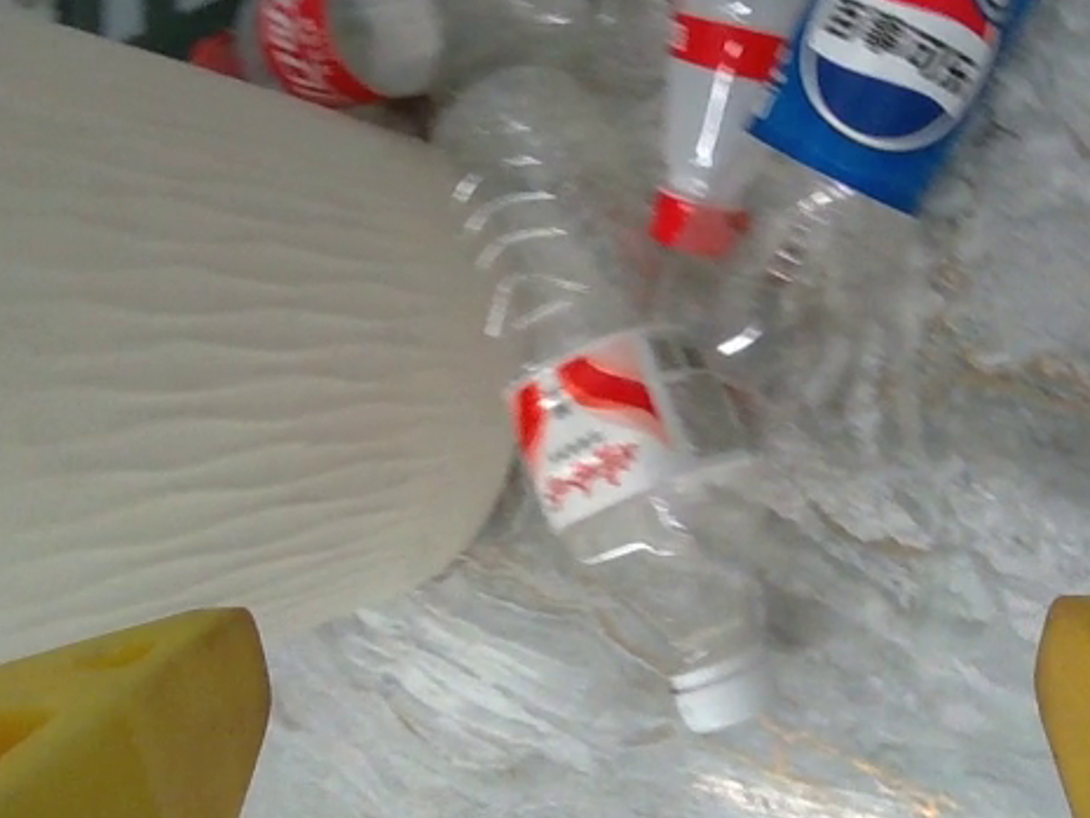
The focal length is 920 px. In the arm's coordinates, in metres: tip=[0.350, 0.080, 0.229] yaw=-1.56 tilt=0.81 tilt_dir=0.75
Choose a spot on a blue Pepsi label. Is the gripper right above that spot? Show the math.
Blue Pepsi label: at (913, 19)
Where the gripper would land: (1068, 492)
Error right in the picture ≈ -0.017 m
Error up in the picture ≈ 0.124 m
Picture right, in the arm's axes = (cos(yaw), sin(yaw)) = (cos(-1.56), sin(-1.56)) = (0.011, -1.000)
Picture up, in the arm's axes = (-sin(yaw), cos(yaw)) = (1.000, 0.011)
Move = error right × picture right + error up × picture up = -0.017 × (0.011, -1.000) + 0.124 × (1.000, 0.011) = (0.124, 0.018) m
Target = tip + move = (0.350, 0.080) + (0.124, 0.018) = (0.474, 0.098) m
Distance to move = √(0.124² + 0.018²) = 0.125 m
Lined up (within 0.02 m)? 0.125 ≥ 0.02, so no
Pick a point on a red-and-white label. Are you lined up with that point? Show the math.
Red-and-white label: at (627, 418)
Where the gripper would land: (1068, 492)
Error right in the picture ≈ -0.111 m
Error up in the picture ≈ 0.023 m
Picture right, in the arm's axes = (cos(yaw), sin(yaw)) = (cos(-1.56), sin(-1.56)) = (0.011, -1.000)
Picture up, in the arm's axes = (-sin(yaw), cos(yaw)) = (1.000, 0.011)
Move = error right × picture right + error up × picture up = -0.111 × (0.011, -1.000) + 0.023 × (1.000, 0.011) = (0.022, 0.111) m
Target = tip + move = (0.350, 0.080) + (0.022, 0.111) = (0.372, 0.191) m
Distance to move = √(0.022² + 0.111²) = 0.113 m
Lined up (within 0.02 m)? 0.113 ≥ 0.02, so no
